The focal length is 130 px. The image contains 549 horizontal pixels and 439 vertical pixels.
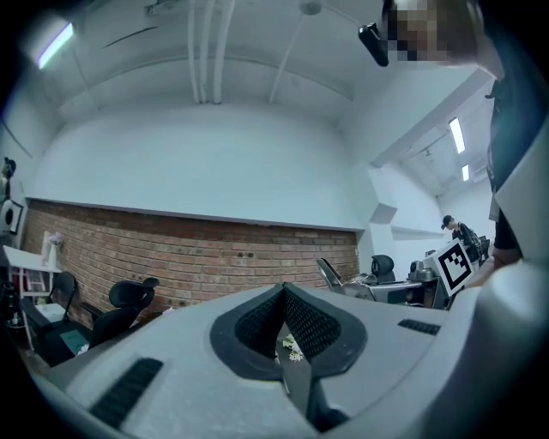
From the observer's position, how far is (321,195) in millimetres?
1067

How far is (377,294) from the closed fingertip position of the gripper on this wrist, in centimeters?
15.8

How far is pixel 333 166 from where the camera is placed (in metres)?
1.254

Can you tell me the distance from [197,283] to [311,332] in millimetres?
898

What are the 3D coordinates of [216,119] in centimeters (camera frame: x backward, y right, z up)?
(-100.2, -59.4, 97.8)

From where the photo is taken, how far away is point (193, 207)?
2.382ft

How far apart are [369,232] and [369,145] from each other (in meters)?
0.988

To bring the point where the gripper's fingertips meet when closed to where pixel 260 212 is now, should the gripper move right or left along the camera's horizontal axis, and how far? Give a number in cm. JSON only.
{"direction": "left", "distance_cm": 12.4}

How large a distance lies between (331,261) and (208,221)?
1.030 metres

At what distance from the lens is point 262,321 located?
0.242 feet

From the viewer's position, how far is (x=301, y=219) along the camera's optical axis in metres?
0.931

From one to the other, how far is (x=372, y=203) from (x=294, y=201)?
0.760m

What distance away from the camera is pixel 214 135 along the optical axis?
939mm

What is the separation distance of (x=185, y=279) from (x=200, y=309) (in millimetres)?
893

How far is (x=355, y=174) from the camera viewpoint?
48.94 inches

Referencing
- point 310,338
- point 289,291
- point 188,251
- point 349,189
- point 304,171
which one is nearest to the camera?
point 310,338

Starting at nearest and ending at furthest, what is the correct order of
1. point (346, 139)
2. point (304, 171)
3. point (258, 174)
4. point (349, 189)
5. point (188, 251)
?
point (188, 251) < point (258, 174) < point (304, 171) < point (349, 189) < point (346, 139)

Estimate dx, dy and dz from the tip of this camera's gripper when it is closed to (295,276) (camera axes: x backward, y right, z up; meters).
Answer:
(-0.805, 0.123, -0.367)

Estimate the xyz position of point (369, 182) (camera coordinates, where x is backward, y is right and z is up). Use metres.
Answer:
(-1.086, 0.890, 0.371)

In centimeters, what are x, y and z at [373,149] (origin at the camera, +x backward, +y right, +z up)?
(-112.0, 104.1, 77.0)

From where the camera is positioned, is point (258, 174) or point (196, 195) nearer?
point (196, 195)

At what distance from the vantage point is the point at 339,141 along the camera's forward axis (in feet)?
4.921

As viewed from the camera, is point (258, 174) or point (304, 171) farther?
point (304, 171)

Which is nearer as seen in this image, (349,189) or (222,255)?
(222,255)

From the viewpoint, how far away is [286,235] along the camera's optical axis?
3.271 ft

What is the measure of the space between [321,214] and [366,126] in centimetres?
129.9

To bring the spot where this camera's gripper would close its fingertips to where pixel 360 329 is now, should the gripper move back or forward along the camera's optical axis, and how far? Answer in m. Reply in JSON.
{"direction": "back", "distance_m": 0.067}
